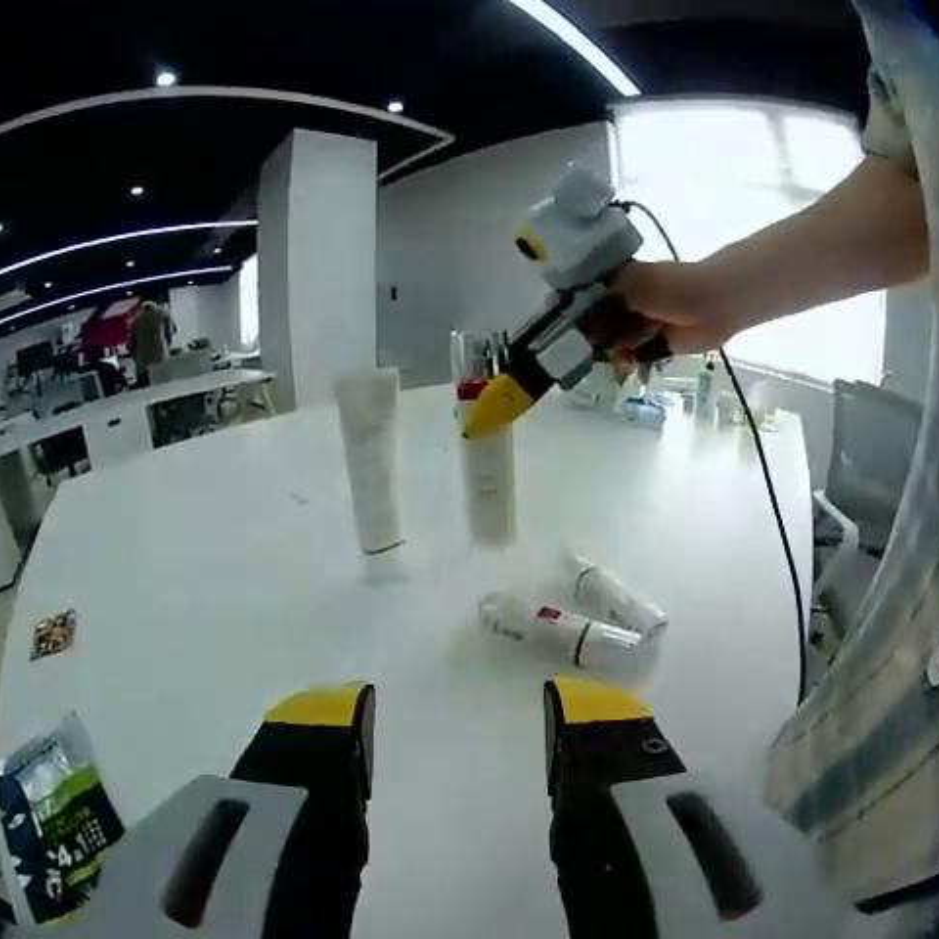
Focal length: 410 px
Wiping the photo from its right edge toward its left edge, which gets reached sooner, the white tube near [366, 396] or the white bottle near [611, 601]?
The white bottle
To shift a zoomed-in viewing window from the white bottle near [611, 601] over to the white tube, would the window move right or left?
Left
Suppose the wrist-camera picture is spun 180 degrees. Of the white bottle near [611, 601] or the white tube, which ends up closer to the image's bottom?
The white tube
